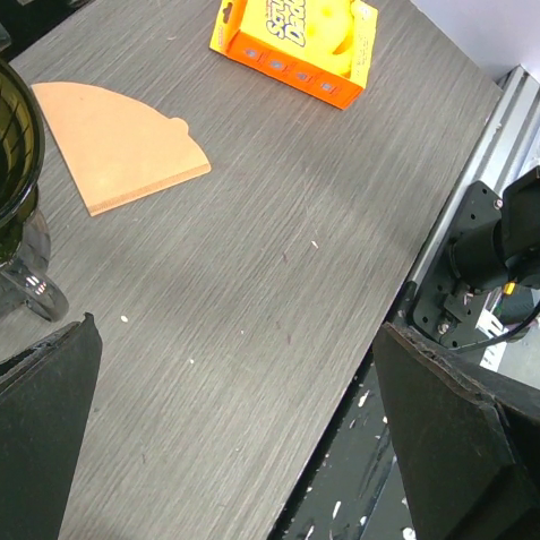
Where would you grab the brown paper coffee filter at (x=131, y=153), its right or left side, to pull it out toward the nearest side edge of the image?
A) left B) right
=> A
To push the brown paper coffee filter at (x=131, y=153) aside, should the gripper travel along the right or left part of the frame?
A) right B) left
=> B
